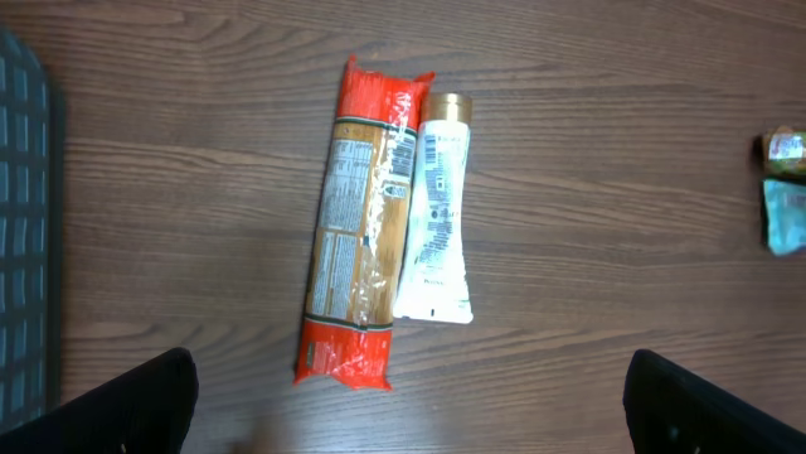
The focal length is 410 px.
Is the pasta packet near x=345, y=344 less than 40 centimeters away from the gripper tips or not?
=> yep
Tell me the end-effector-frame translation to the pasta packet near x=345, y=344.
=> 5.1 centimeters to the left, 17.8 centimeters down and 20.7 centimeters forward
